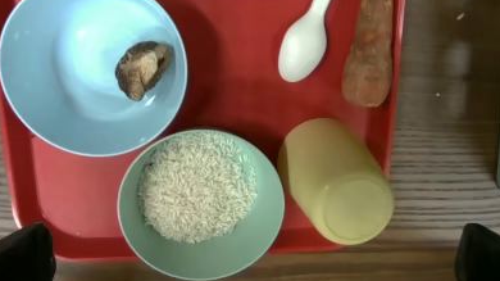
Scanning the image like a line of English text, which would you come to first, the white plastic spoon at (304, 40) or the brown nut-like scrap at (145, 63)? the brown nut-like scrap
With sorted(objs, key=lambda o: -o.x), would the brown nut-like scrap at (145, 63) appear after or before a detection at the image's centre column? after
